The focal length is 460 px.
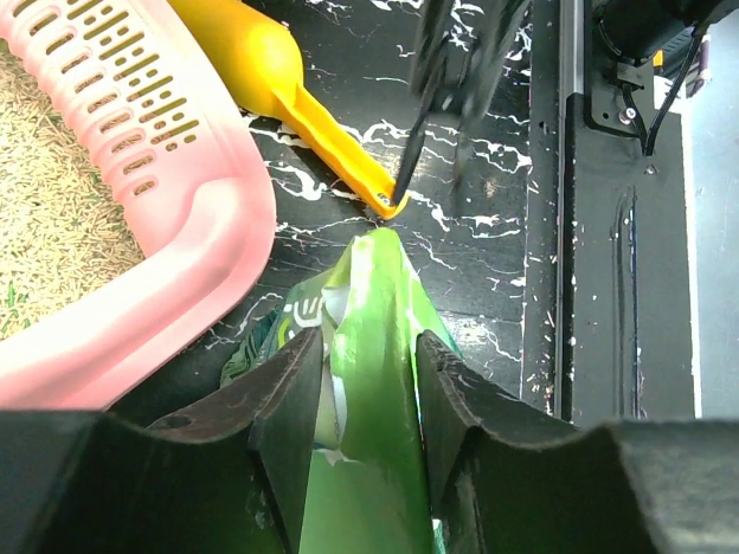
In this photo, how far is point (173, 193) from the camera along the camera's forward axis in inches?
8.73

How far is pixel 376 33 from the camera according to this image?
373 mm

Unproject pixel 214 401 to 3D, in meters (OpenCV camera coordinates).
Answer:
(-0.029, 0.023, 0.085)

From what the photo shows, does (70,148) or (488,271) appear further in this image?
(488,271)

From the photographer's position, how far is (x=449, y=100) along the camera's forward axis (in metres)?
0.140

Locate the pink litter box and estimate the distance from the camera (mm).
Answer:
(194, 230), 211 mm

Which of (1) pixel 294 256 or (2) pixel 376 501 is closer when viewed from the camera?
(2) pixel 376 501

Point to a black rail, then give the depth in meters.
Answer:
(597, 289), 0.382 meters

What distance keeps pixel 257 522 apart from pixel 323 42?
0.365 metres

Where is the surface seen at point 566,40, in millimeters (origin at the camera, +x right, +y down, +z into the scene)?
(186, -223, 431)

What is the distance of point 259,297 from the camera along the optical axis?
31.5 cm

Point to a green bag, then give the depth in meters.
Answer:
(372,301), 0.135 meters

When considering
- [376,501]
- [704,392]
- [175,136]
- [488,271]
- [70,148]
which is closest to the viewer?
[376,501]

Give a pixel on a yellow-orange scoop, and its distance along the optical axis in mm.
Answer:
(265,64), 306 mm

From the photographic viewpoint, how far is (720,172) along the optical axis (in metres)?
0.437

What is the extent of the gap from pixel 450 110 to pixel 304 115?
207mm

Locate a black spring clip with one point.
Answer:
(413, 147)

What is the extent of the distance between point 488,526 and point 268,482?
0.119 feet

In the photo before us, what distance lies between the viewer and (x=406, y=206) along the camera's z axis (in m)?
0.354

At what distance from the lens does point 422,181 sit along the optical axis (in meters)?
0.361

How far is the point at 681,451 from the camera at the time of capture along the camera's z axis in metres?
0.032

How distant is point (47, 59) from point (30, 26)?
0.017m
